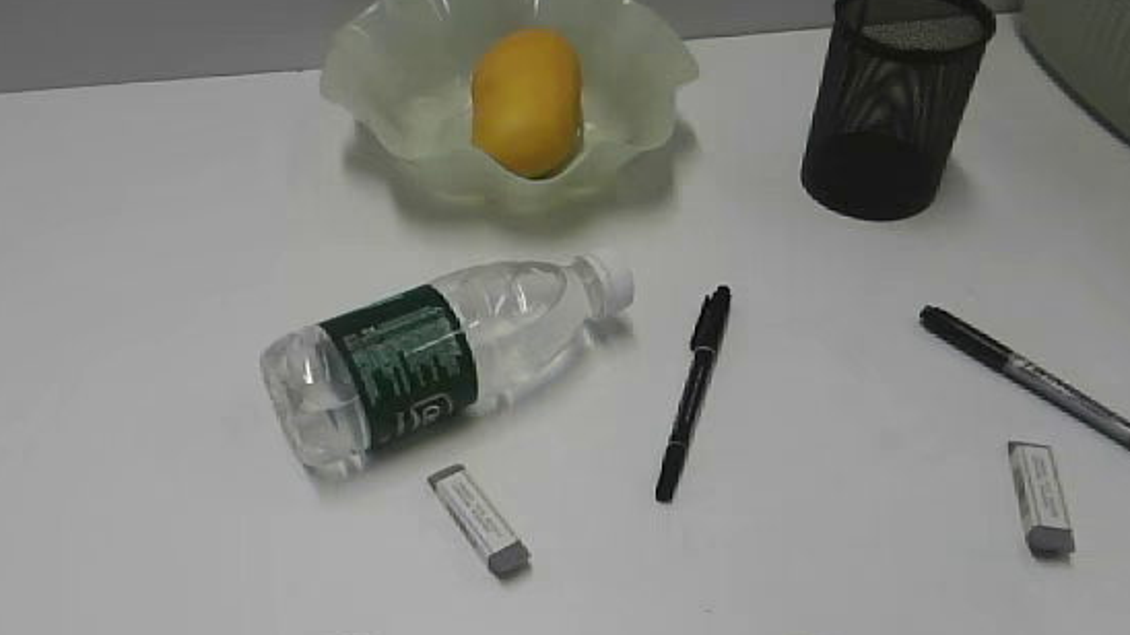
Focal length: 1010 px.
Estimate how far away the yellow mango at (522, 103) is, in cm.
56.6
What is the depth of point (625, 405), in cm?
47.9
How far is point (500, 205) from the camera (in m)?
0.563
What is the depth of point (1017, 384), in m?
0.490
